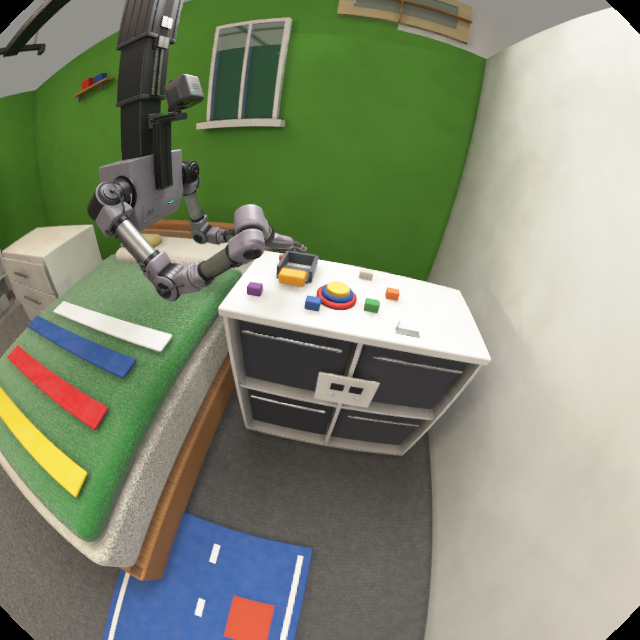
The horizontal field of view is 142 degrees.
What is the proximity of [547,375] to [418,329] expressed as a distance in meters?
0.489

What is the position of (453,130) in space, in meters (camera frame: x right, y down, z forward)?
(0.898, -1.275, 1.246)

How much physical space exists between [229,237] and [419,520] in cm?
170.7

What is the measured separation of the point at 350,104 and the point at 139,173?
1.403 m

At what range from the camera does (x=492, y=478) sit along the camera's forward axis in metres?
0.704

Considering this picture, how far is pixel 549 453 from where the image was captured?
485 mm

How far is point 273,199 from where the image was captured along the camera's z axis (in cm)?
178.3

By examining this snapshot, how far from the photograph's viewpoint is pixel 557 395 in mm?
530

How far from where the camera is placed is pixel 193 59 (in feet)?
3.454

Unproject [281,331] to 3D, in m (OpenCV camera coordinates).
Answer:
(-0.129, 0.039, 0.860)

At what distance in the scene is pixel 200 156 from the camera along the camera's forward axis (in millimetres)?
1595

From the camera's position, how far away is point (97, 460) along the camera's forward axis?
0.504 m

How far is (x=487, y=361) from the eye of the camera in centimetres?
73.7

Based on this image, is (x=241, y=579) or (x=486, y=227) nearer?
(x=241, y=579)

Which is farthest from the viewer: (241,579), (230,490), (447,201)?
(447,201)

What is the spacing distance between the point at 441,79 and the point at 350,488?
2514 millimetres

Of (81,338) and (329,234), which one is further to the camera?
(329,234)

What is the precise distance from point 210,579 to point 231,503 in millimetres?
420

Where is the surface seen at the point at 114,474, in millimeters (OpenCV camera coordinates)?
(-629, 473, 511)

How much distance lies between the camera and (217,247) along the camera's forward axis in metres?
1.458

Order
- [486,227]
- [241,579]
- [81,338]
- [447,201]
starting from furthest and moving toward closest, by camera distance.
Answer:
[447,201] > [486,227] > [81,338] > [241,579]

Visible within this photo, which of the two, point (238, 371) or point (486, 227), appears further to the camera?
point (486, 227)

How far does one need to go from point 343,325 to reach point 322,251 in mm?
1354
